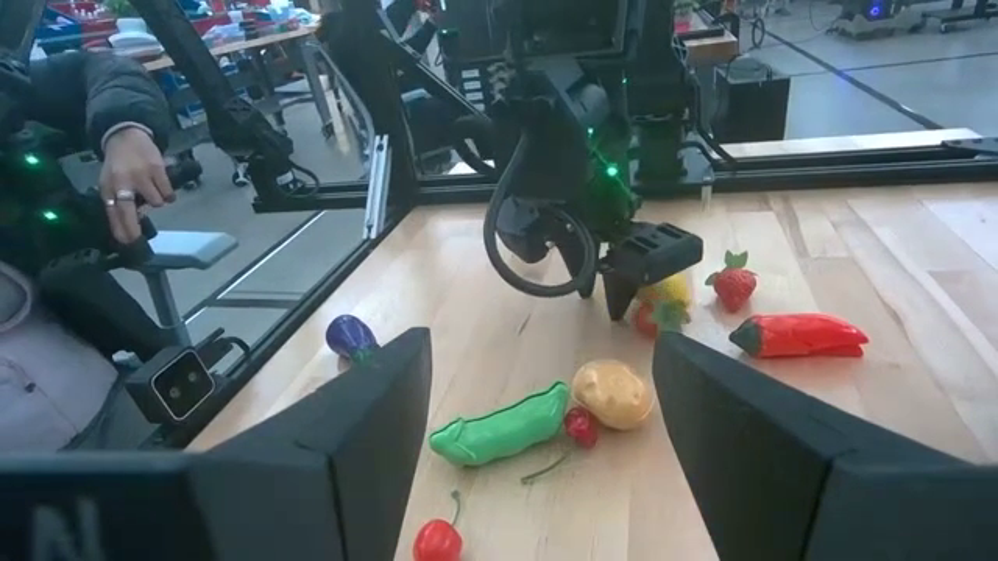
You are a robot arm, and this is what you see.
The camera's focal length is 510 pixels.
Which of the gripper's sides, left or right, faces the tan potato from the wrist camera's view? Answer: right
In a 180-degree rotated copy of this photo, is the gripper to the right of the tan potato? Answer: yes
